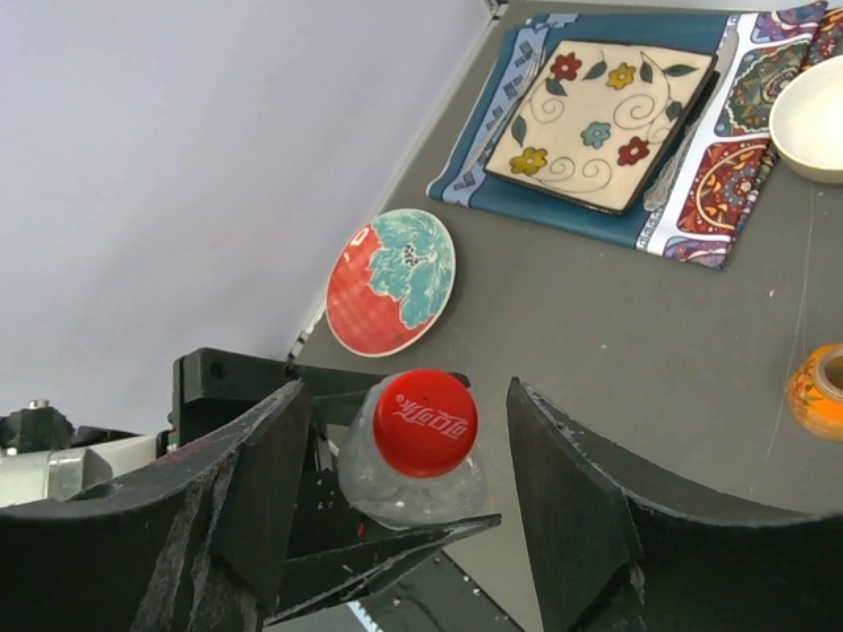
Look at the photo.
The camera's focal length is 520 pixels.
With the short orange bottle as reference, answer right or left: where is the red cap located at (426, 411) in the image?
left
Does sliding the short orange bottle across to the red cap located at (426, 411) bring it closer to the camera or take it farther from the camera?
closer
